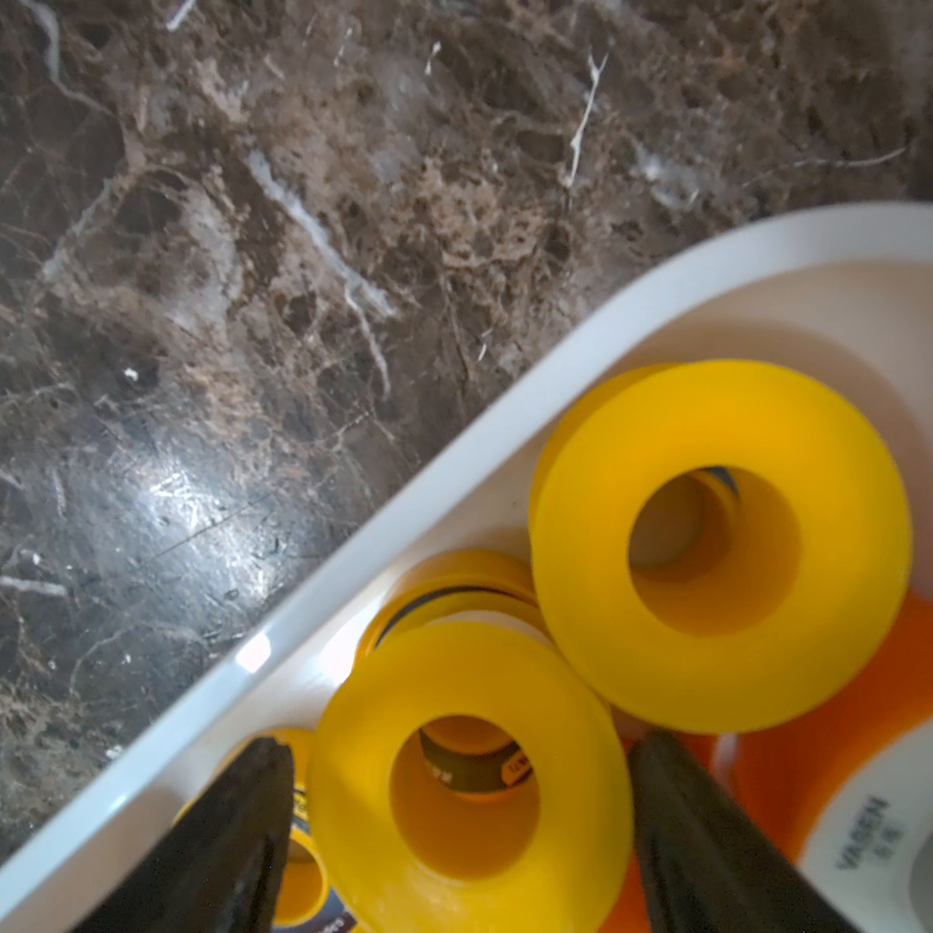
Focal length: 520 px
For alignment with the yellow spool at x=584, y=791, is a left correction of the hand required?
No.
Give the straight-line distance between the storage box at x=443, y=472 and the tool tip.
The Euclidean distance from the gripper fingertips to the storage box at x=443, y=472 is 58 millimetres.
